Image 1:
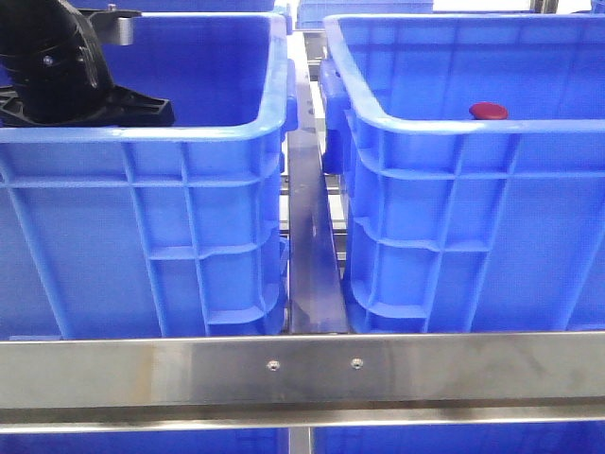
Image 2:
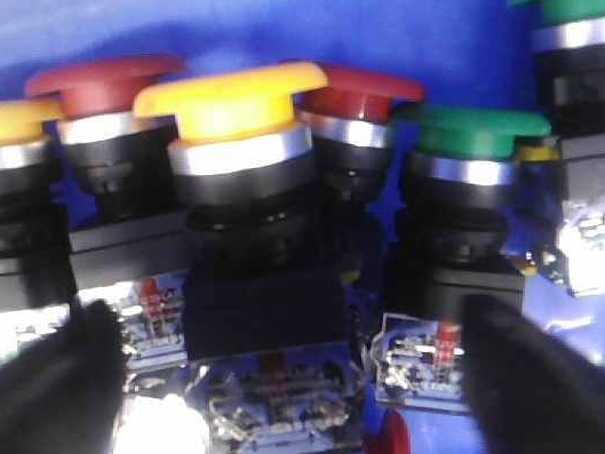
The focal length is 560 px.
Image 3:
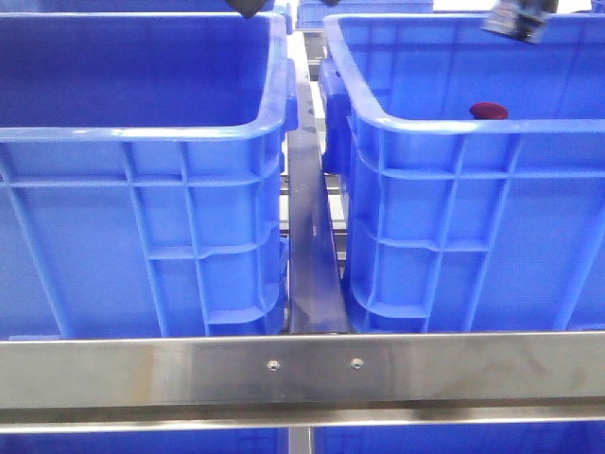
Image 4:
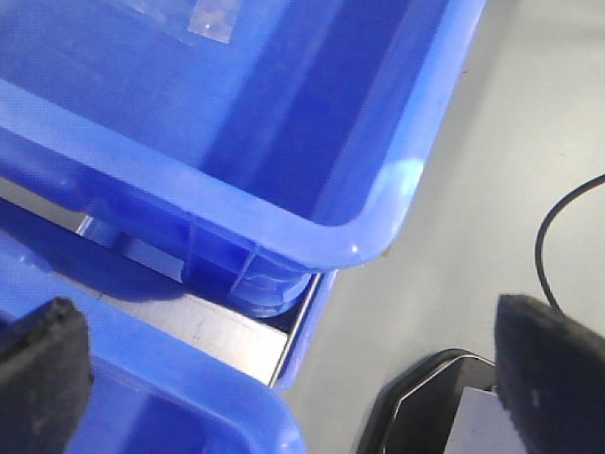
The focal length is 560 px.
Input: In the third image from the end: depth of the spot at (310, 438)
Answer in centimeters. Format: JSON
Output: {"value_cm": 11.2}
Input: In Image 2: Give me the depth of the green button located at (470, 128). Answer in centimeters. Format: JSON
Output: {"value_cm": 12.5}
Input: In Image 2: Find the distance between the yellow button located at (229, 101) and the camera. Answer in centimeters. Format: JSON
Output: {"value_cm": 10.0}
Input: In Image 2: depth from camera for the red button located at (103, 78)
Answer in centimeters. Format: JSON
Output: {"value_cm": 12.3}
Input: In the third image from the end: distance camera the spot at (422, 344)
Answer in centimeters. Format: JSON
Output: {"value_cm": 13.6}
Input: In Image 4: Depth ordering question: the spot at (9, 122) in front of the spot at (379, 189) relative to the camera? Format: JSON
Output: {"value": true}
